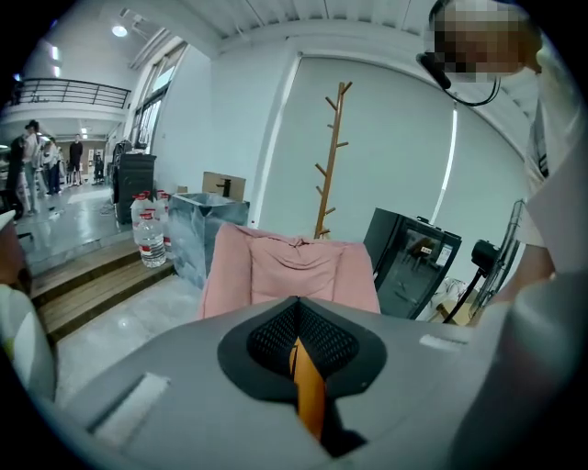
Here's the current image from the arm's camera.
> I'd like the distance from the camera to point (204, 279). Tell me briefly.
The estimated depth of point (204, 279) from the camera is 944 millimetres.
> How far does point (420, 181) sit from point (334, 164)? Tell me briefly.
The distance from point (334, 164) to point (420, 181) is 805 millimetres.
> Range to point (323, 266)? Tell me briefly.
Measured from the camera, point (323, 266) is 538 millimetres away.
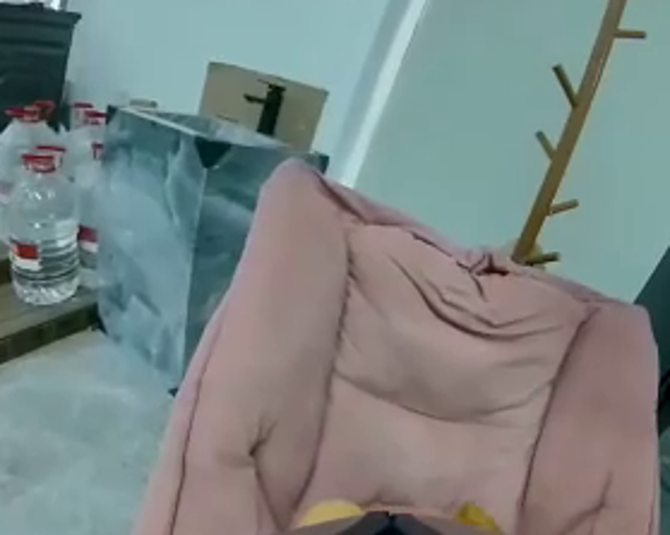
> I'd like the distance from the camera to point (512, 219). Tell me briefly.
The estimated depth of point (512, 219) from the camera is 1137 millimetres.
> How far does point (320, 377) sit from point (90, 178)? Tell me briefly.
The distance from point (90, 178) to point (320, 377) is 1233 millimetres.
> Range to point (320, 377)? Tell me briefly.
Measured from the camera, point (320, 377) is 409 millimetres away.
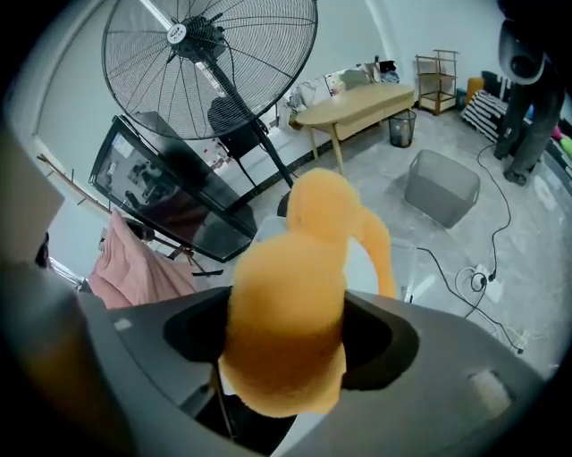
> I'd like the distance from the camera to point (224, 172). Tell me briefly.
The estimated depth of point (224, 172) from the camera is 1060 millimetres.
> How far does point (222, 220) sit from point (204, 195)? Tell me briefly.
The distance from point (204, 195) to point (222, 220) is 186 millimetres.
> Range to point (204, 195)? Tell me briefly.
Measured from the camera, point (204, 195) is 601 millimetres away.
